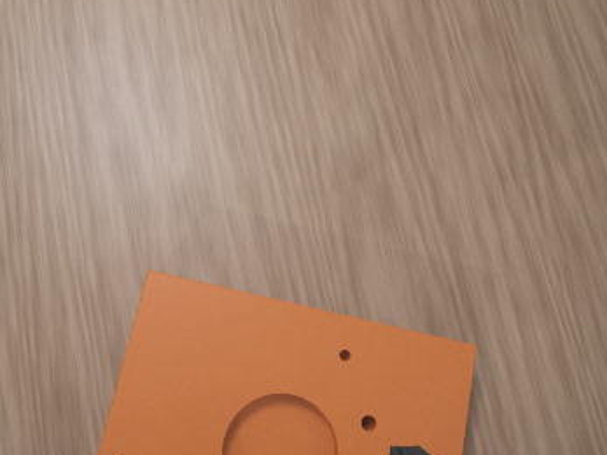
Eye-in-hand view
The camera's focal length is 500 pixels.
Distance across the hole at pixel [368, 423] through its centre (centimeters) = 0.6 centimetres
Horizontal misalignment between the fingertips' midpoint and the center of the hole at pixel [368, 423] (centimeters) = 4.5 centimetres
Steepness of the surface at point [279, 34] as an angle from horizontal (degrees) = 0°
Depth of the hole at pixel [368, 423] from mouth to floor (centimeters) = 1.2 centimetres
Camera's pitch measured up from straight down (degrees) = 18°
